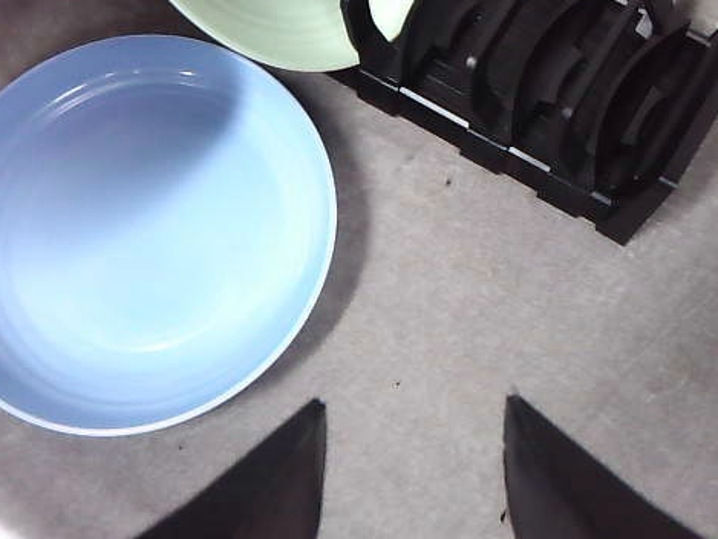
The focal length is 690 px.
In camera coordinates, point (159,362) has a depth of 34.0 cm.
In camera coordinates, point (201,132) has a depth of 36.9 cm.
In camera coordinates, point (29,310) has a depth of 34.9 cm.
